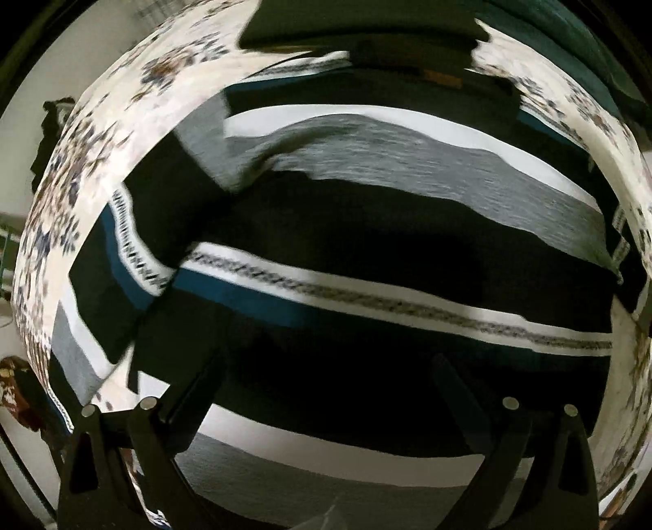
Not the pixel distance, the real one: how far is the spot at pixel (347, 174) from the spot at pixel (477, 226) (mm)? 107 mm.
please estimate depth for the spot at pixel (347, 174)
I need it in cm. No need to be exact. 17 cm.
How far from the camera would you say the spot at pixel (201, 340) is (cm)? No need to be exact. 16 cm.
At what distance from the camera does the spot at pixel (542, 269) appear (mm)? 151 mm.
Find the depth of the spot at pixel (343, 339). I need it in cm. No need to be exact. 15 cm.
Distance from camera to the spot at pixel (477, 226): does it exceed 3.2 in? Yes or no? Yes.
